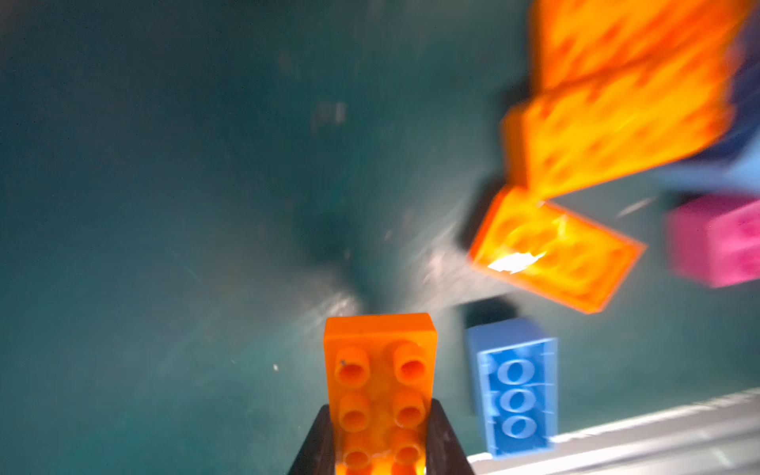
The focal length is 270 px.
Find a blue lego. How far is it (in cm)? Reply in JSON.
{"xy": [513, 352], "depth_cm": 12.6}
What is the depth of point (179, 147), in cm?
11.2
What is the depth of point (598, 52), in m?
0.092
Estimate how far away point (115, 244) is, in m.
0.125
